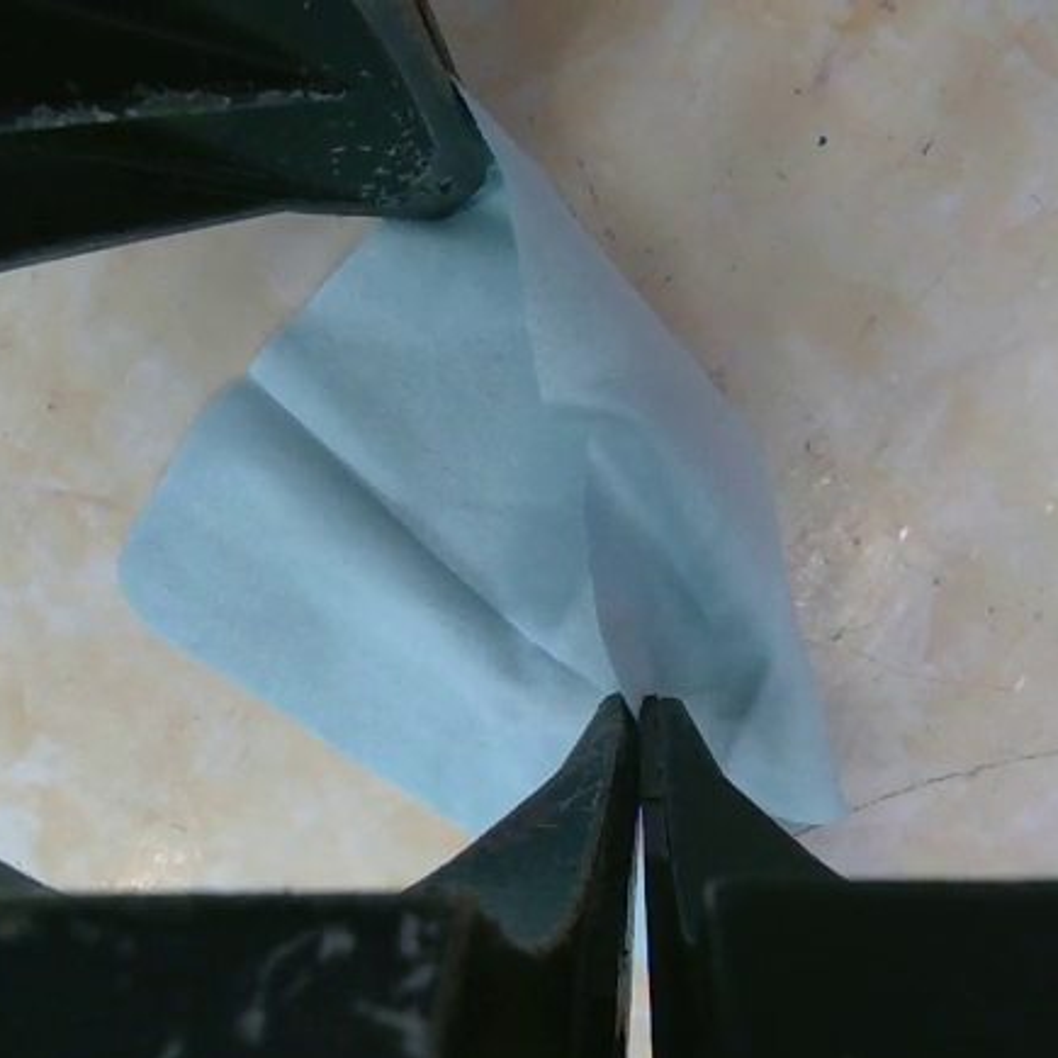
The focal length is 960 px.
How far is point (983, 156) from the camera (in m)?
0.151
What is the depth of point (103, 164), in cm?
10.5
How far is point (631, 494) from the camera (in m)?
0.152
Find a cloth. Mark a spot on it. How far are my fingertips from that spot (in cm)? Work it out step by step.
Where the fingertips would meet: at (649, 721), depth ≈ 14.9 cm
Cloth: at (431, 536), depth ≈ 15.9 cm
Ahead = object depth - fingertip depth = 15.9 - 14.9 = 1.0 cm
Right of the fingertips ≈ -3.7 cm
Down from the fingertips ≈ -2.9 cm
Straight-line distance = sqrt(ahead^2 + right^2 + down^2) = sqrt(1.0^2 + (-3.7)^2 + (-2.9)^2) = 4.8 cm
